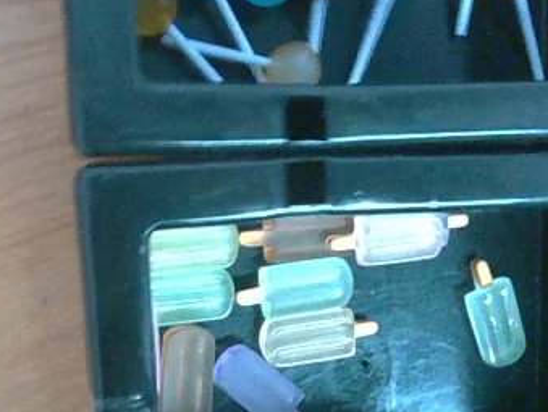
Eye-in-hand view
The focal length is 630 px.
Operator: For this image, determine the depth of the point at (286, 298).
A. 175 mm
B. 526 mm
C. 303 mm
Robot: A
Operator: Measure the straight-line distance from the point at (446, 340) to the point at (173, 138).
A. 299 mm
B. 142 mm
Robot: B
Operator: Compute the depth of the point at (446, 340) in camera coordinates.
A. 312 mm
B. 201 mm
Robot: B
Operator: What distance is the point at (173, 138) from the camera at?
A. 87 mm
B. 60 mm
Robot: A
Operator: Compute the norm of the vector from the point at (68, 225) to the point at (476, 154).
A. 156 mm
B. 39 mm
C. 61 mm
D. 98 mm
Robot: D
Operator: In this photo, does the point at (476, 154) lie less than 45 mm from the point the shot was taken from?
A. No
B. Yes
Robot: A
